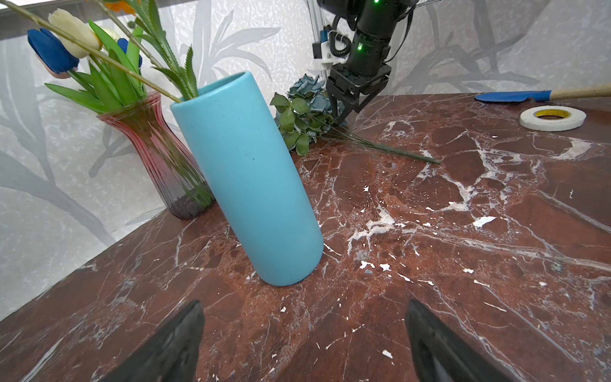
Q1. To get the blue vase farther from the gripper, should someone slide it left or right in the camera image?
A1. left

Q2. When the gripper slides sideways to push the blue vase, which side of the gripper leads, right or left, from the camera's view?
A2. left

